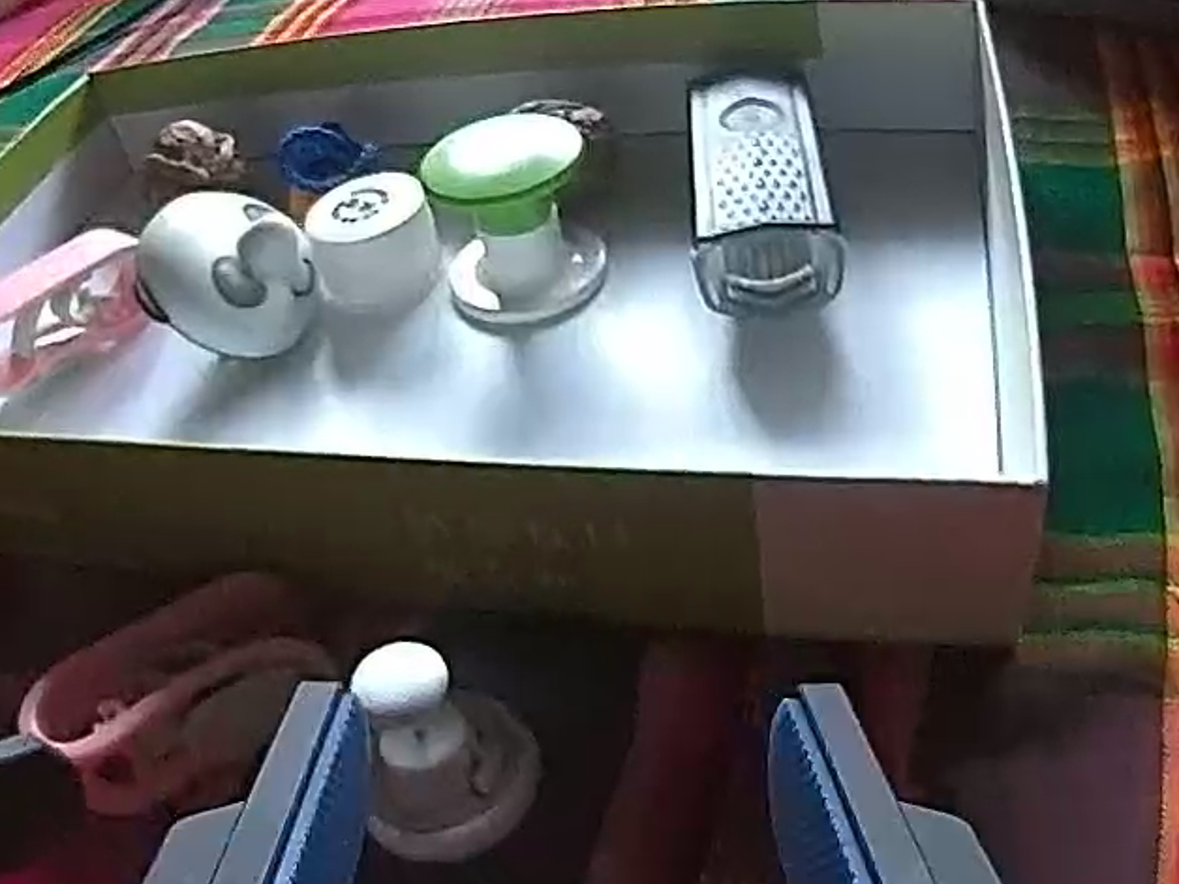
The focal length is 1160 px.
**In normalised coordinates running from -1 at the left edge to +1 at the right edge, is the white round gadget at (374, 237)'s horizontal coordinate positive or negative?**
Negative.

**To centre the white round gadget in a zoomed-in view, which direction should the view window pan, left or right?**
Left.

